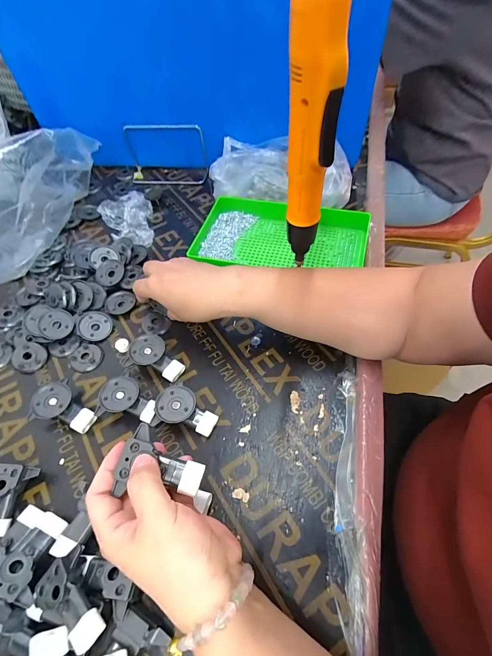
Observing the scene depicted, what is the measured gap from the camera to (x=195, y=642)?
0.160 metres

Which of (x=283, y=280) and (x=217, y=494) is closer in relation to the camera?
(x=217, y=494)

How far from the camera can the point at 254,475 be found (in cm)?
30.5

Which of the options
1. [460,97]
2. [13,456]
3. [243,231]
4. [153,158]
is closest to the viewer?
[13,456]

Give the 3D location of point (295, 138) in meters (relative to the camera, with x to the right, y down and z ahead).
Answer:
(0.040, -0.143, 0.261)

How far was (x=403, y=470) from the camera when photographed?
34.7cm

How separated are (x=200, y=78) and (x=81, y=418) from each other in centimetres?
49.8

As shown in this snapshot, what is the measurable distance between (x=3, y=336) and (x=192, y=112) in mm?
468

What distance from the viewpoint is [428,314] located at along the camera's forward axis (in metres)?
0.308

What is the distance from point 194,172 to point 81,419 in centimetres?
54.0

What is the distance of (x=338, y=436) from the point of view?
0.324 m

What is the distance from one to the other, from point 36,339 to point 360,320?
1.344 ft

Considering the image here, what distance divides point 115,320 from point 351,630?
439 mm

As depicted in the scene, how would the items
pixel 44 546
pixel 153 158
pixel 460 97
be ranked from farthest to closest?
pixel 460 97 → pixel 153 158 → pixel 44 546

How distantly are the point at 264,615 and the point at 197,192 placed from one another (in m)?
0.637

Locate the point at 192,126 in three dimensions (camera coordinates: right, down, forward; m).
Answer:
(-0.094, -0.353, 0.621)

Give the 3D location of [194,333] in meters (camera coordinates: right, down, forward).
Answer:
(-0.069, 0.012, 0.427)

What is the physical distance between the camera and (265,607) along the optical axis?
18.7 centimetres

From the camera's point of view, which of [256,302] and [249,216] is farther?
[249,216]

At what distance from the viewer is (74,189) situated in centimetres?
62.2

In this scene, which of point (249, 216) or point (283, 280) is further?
point (249, 216)

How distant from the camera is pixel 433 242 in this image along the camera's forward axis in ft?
3.274

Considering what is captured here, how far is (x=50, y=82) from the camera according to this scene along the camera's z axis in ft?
1.987
